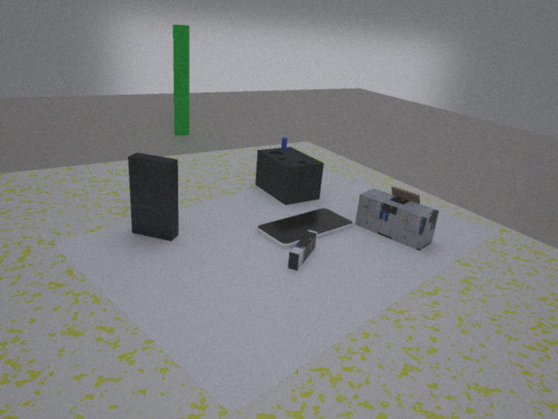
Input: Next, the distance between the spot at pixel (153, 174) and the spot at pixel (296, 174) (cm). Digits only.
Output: 27.9
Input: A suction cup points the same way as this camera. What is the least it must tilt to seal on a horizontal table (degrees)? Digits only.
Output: 67
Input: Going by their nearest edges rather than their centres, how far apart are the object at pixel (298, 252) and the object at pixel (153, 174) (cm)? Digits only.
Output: 18.1
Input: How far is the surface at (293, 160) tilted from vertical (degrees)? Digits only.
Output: 90
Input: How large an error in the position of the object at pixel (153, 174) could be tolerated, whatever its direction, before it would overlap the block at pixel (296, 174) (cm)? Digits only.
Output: 22.4
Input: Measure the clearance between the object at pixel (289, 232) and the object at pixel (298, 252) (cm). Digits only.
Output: 0.5
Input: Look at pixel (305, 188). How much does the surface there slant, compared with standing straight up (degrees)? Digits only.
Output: 0
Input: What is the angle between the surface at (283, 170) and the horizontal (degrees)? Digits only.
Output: 89
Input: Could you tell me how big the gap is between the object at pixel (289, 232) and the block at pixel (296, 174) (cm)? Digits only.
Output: 5.0
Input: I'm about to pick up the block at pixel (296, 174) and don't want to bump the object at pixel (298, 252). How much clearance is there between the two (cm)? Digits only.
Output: 15.4
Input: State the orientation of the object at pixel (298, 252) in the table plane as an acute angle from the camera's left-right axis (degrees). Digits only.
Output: 67
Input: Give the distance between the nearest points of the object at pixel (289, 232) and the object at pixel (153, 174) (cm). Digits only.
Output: 12.2
